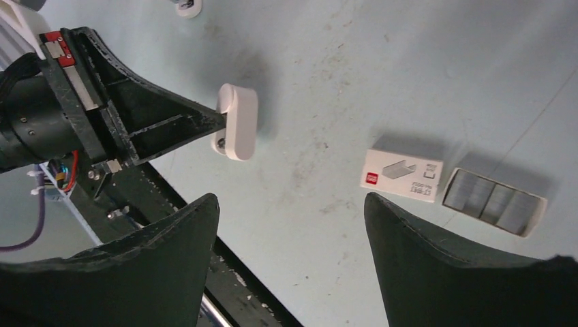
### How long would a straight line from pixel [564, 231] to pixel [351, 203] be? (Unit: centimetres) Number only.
14.2

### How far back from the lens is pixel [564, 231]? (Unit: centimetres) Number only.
19.2

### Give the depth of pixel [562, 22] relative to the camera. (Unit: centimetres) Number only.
19.0

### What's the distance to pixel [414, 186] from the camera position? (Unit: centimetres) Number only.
21.3

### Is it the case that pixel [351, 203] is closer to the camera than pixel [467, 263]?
no

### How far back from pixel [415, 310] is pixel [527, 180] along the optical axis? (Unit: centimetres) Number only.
11.1

